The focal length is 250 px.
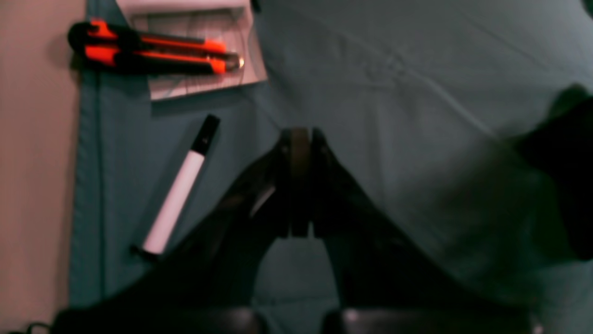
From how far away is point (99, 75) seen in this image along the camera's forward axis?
0.242 m

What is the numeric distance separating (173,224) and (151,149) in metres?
0.076

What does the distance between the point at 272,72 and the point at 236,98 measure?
0.157 ft

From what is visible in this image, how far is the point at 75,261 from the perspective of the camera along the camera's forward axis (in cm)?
22.4

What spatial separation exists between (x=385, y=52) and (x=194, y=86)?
8.49 inches

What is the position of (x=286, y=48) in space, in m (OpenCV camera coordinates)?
(-0.017, -0.133, 0.275)

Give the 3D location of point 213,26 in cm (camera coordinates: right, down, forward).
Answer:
(-9.2, -15.1, 26.3)

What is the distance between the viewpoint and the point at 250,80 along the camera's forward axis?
10.42 inches

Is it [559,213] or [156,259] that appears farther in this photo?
[559,213]

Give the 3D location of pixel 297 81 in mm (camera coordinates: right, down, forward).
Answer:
(-5, -97, 277)

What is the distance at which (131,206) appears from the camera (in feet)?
0.777

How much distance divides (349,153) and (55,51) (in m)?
0.309

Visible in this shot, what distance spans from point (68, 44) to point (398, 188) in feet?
1.201

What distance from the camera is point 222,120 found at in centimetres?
26.0

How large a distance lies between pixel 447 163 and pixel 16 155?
1.423ft

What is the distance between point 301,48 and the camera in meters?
0.278

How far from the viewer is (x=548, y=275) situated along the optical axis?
281 millimetres

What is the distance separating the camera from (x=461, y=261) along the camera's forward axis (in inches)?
10.70

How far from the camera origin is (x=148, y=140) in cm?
24.5
